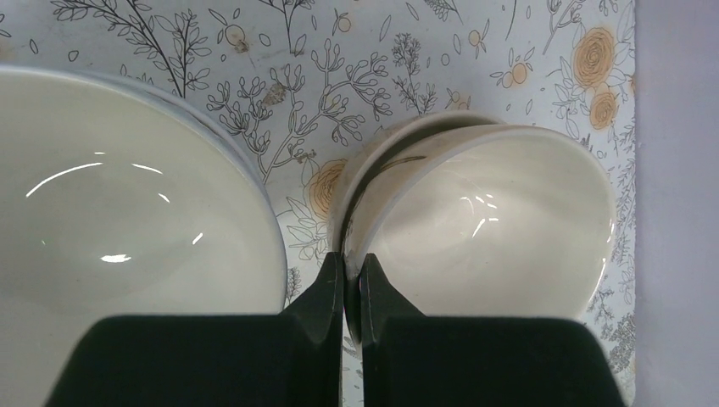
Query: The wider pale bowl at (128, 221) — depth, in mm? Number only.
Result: 164
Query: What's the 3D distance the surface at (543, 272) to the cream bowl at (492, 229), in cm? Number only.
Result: 3.0
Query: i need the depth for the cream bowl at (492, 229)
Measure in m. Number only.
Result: 0.182
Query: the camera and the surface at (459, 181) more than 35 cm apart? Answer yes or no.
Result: No
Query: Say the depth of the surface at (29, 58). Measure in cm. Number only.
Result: 14.7
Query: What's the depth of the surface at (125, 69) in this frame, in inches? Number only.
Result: 6.3
